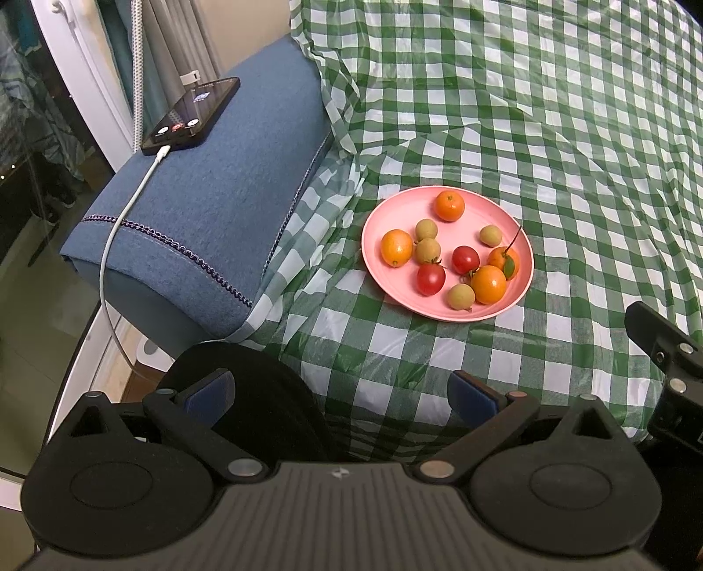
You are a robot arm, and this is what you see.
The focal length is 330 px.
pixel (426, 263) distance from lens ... 32.7cm.
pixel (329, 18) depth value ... 45.4cm.
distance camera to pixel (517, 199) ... 40.5cm.
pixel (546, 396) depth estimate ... 25.9cm.
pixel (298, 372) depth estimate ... 30.8cm.
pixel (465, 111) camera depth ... 51.0cm.
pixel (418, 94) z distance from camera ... 52.6cm.
